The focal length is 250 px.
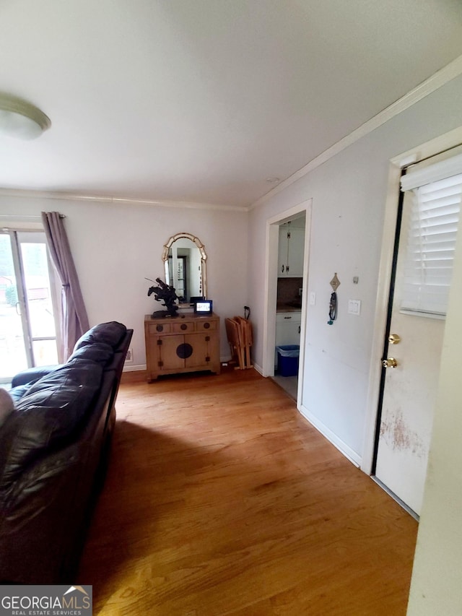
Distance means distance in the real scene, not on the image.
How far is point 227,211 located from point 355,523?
358 cm

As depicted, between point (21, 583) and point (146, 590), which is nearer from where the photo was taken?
point (21, 583)

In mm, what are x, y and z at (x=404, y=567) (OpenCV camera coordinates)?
(846, 1267, 1198)

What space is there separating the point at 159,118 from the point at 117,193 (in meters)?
1.82

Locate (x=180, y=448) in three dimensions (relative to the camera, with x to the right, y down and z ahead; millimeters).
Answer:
(-411, 1138, 1987)

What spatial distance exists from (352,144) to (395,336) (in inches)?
53.7

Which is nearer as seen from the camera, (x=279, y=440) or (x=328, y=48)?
(x=328, y=48)

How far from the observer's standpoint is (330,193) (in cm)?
198

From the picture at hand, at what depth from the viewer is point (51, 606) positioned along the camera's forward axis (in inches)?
38.1

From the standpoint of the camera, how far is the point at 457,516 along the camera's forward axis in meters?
0.56

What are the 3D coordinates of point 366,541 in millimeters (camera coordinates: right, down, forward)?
(724, 1247, 1314)

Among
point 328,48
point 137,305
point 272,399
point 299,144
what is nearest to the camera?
point 328,48

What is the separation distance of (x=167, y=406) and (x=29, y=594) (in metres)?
1.73

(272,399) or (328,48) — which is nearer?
(328,48)

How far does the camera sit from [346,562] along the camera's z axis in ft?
4.00

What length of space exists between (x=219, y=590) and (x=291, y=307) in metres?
3.18

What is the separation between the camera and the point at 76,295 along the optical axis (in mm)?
3182

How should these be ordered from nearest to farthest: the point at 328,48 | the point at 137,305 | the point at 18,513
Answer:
1. the point at 18,513
2. the point at 328,48
3. the point at 137,305

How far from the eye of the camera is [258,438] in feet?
6.94

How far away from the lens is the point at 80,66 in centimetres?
116

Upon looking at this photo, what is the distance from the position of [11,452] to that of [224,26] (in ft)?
5.73

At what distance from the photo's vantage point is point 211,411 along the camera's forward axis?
99.3 inches

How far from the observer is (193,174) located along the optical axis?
2490 mm
